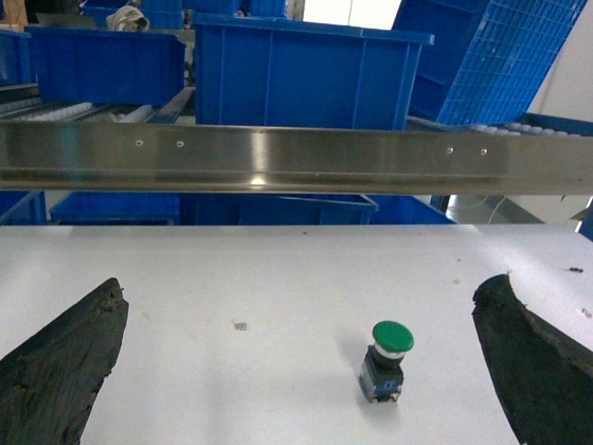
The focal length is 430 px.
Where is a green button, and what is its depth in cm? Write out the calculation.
Position in the image: (394, 336)
Endpoints: (374, 337), (412, 337)
Apparent size = 412 - 374 = 38 px
Real size: about 3.5 cm
Distance = focal length * real size / apparent size = 430 * 3.5 / 38 = 39.6 cm
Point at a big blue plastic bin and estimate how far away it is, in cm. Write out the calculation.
Position in the image: (283, 73)
Endpoints: (195, 68), (413, 76)
Apparent size = sqrt((413 - 195)^2 + (76 - 68)^2) = 218 px
Real size: about 31.1 cm
Distance = focal length * real size / apparent size = 430 * 31.1 / 218 = 61.3 cm
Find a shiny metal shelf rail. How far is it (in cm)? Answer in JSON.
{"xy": [311, 159], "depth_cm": 61.2}
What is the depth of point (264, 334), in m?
0.476
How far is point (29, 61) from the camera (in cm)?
121.4
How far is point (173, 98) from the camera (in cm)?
99.2
